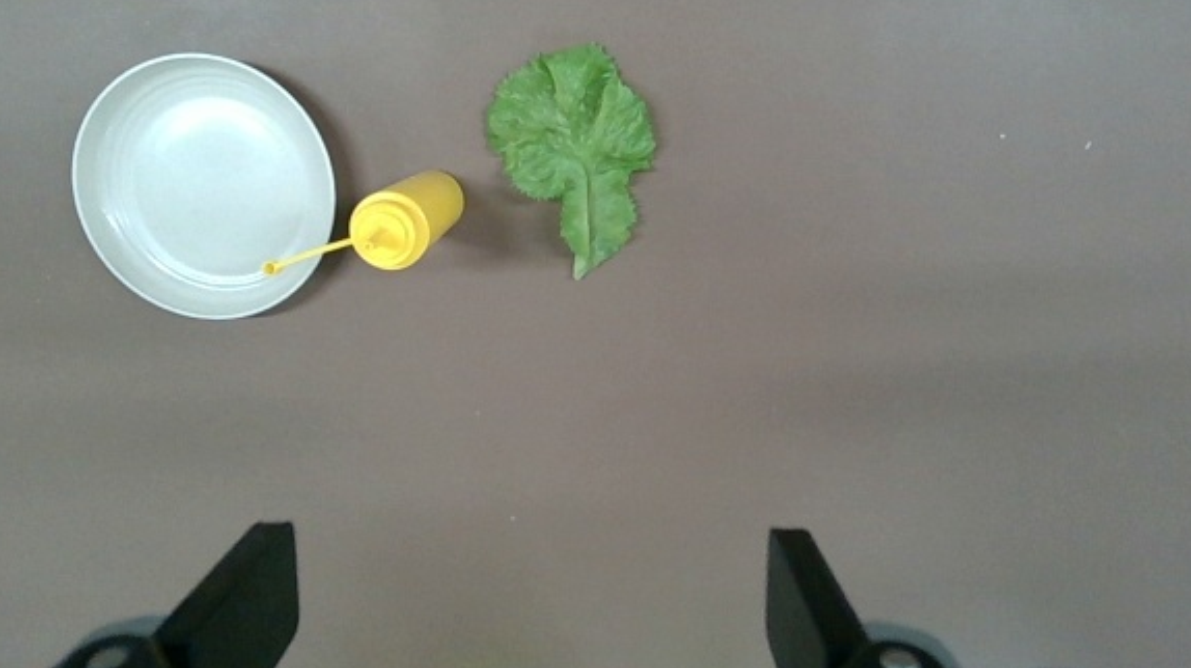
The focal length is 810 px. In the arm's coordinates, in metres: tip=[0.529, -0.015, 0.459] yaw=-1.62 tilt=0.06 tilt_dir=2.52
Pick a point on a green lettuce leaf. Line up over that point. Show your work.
Green lettuce leaf: pixel (571, 135)
Where the gripper would land: (591, 235)
Error right in the image ~ -0.013 m
Error up in the image ~ 0.074 m
Image right, in the arm's axes = (cos(yaw), sin(yaw)) = (cos(-1.62), sin(-1.62)) = (-0.049, -0.999)
Image up, in the arm's axes = (-sin(yaw), cos(yaw)) = (0.999, -0.049)
Move = error right * image right + error up * image up = -0.013 * (-0.049, -0.999) + 0.074 * (0.999, -0.049) = (0.075, 0.009) m
Goal = tip + move = (0.529, -0.015) + (0.075, 0.009) = (0.604, -0.006) m
Length of the move = sqrt(0.075**2 + 0.009**2) = 0.076 m
Lined up before the move (within 0.02 m)? 0.076 >= 0.02, so no
